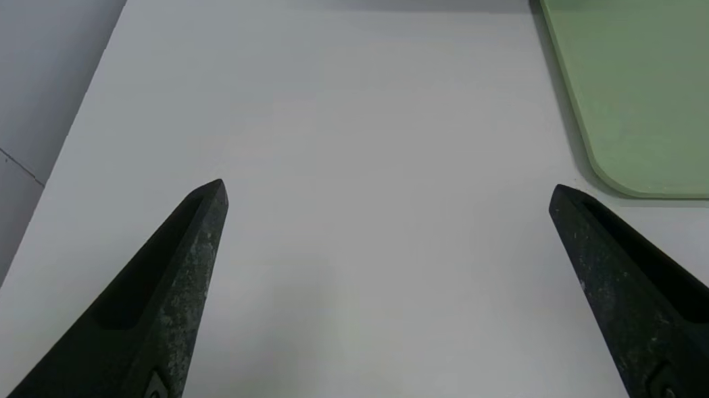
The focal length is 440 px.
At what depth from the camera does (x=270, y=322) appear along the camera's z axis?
0.282 metres

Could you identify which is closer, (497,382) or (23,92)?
(497,382)

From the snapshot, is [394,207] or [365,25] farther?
[365,25]

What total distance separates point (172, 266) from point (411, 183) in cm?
26.3

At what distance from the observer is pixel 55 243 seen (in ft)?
1.024

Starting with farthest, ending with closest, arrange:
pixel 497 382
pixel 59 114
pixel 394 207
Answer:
pixel 59 114
pixel 394 207
pixel 497 382

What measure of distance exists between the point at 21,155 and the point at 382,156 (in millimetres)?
301

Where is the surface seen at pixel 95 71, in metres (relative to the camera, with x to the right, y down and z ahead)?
(-0.238, -0.117, 0.402)

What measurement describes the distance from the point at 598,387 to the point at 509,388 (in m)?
0.054

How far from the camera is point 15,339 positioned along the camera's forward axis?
277 millimetres

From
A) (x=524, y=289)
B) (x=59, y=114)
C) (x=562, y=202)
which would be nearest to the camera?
(x=562, y=202)

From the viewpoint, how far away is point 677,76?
38.9 centimetres

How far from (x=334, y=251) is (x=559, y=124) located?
220 millimetres

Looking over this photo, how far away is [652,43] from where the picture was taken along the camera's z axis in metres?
0.412

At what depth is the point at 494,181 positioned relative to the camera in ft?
1.101

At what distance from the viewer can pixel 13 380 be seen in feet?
0.866

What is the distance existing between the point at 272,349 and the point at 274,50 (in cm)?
27.5

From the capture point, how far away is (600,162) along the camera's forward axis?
33.4cm

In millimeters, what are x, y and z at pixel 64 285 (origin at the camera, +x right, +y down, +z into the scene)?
(-198, 59, 296)

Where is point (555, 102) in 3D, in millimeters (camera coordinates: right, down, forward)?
(175, -84, 377)

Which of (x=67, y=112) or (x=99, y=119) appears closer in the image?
(x=99, y=119)

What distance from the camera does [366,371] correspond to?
265 mm

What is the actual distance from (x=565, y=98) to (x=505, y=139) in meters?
0.076
